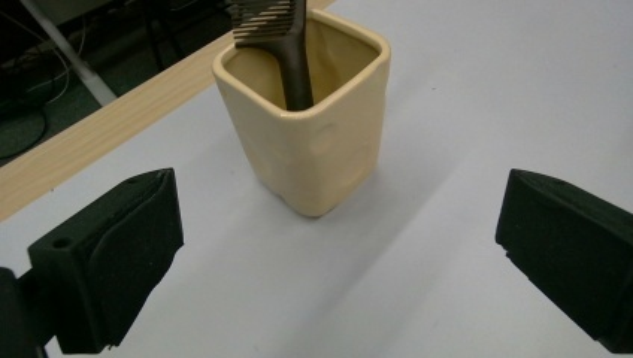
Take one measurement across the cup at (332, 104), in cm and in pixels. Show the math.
True size ~ 10.3 cm
Edge pixels: (242, 144), (386, 81)
Size in pixels = sqrt((386 - 242)**2 + (144 - 81)**2) = 157 px
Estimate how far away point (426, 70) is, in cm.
32.8
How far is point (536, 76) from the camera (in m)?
0.312
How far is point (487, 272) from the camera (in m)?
0.212
